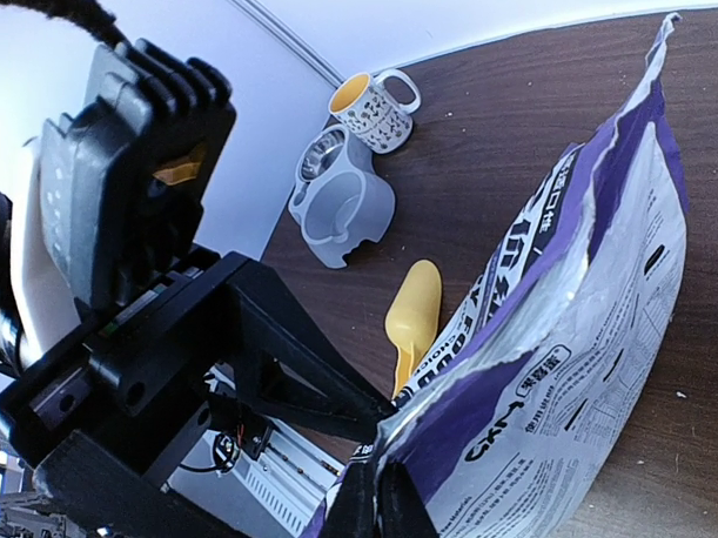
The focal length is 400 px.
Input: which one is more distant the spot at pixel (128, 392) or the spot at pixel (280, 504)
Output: spot at pixel (280, 504)
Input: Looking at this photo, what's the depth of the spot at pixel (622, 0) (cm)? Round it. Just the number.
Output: 41
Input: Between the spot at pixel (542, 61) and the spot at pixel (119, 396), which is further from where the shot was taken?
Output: spot at pixel (542, 61)
